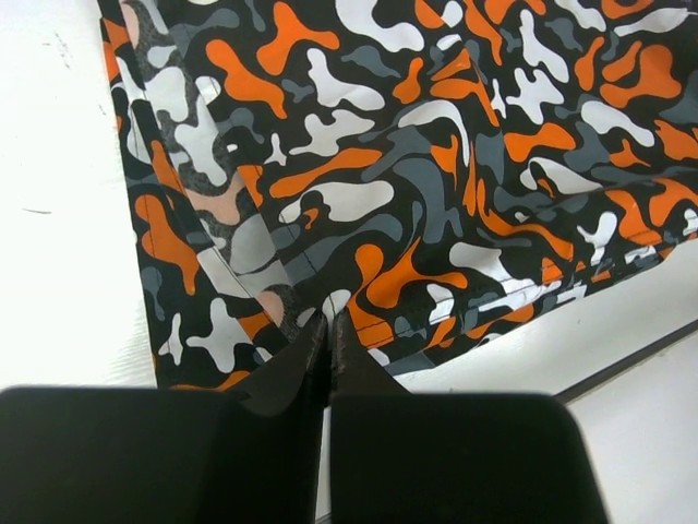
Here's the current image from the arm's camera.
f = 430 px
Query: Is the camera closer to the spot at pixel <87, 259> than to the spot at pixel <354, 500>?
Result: No.
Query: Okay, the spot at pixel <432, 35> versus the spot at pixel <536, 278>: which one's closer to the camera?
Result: It looks like the spot at pixel <536, 278> is nearer.
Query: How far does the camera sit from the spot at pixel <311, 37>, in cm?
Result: 26.3 cm.
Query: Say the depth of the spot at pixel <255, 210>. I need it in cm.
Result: Estimated at 23.8 cm.
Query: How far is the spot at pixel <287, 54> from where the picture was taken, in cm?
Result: The spot at pixel <287, 54> sits about 25.8 cm away.
